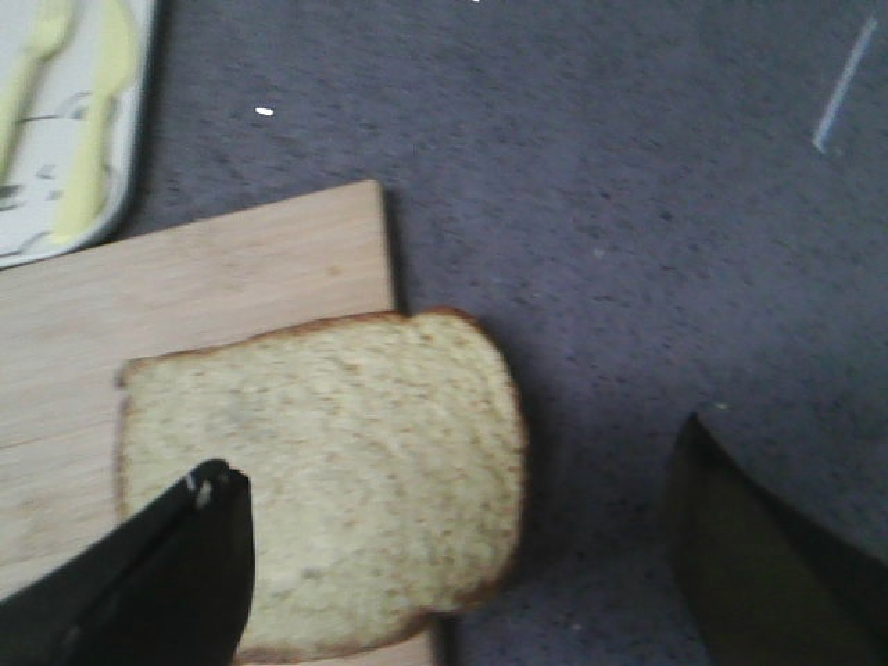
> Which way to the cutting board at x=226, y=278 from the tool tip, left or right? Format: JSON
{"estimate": "left"}
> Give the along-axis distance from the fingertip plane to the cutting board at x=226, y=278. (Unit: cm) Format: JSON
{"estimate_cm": 18.0}
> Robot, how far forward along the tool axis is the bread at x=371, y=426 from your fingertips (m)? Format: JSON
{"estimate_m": 0.112}
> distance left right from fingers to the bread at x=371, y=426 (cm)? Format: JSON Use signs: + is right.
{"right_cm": -2.8}
